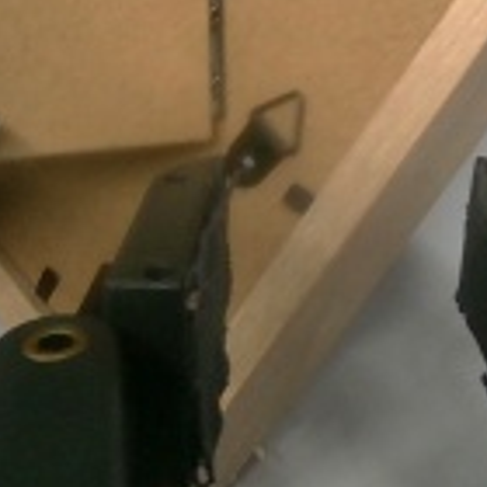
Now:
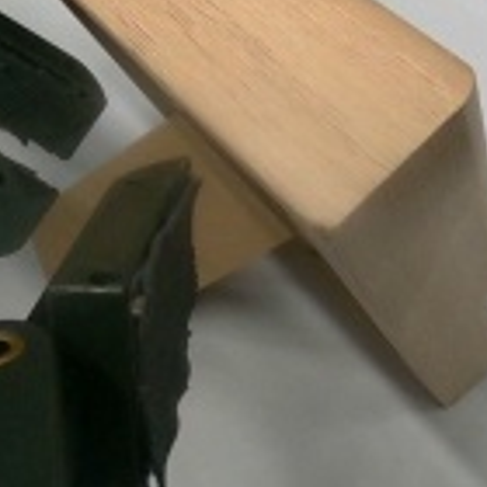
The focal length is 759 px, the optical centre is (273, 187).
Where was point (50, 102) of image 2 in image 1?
moved
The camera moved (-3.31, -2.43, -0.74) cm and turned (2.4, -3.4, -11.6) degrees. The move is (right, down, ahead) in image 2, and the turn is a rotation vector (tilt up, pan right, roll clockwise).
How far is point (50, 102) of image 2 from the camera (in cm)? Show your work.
Same point in image 1: it moved, so can't triangulate
Depth ≈ 17.1 cm
